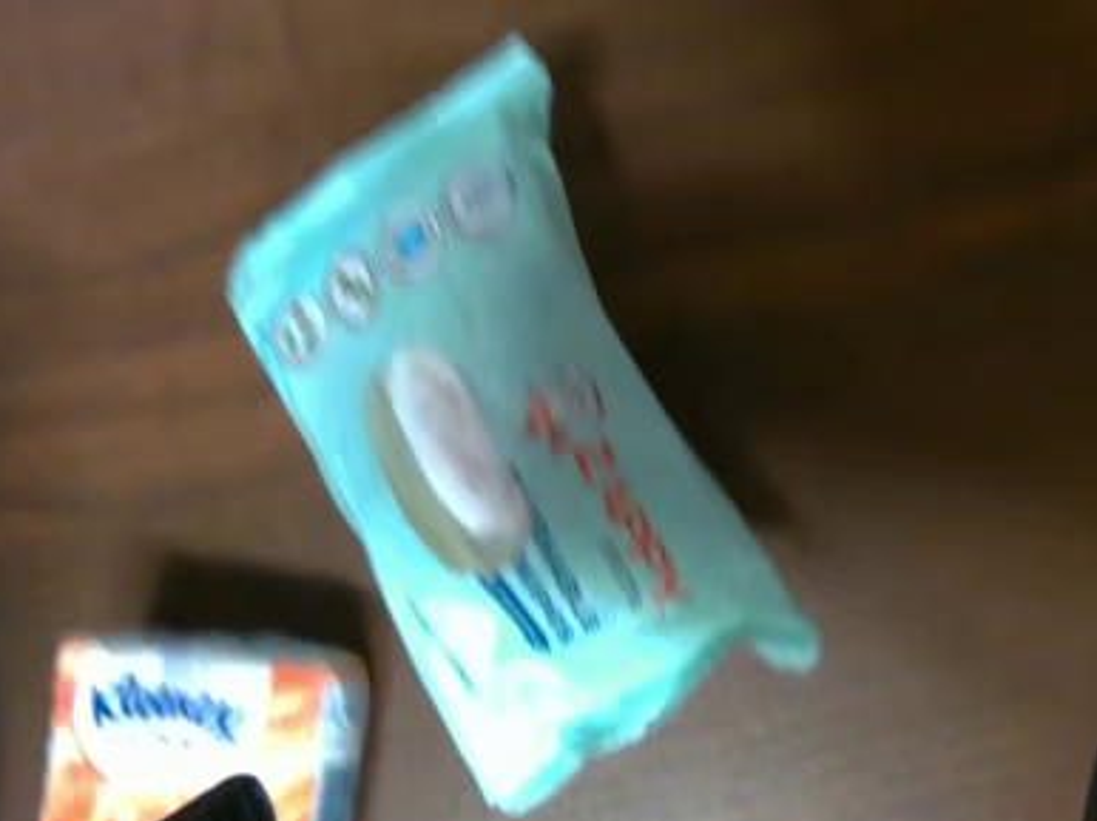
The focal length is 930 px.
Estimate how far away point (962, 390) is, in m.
0.192
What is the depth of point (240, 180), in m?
0.206
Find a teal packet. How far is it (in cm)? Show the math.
Location: (510, 455)
Opposite edges: (365, 142), (656, 724)
Apparent size = sqrt((656 - 365)^2 + (724 - 142)^2) = 651 px
Actual size: about 11.6 cm
Distance = focal length * actual size / apparent size = 930 * 11.6 / 651 = 16.6 cm
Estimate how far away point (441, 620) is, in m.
0.162
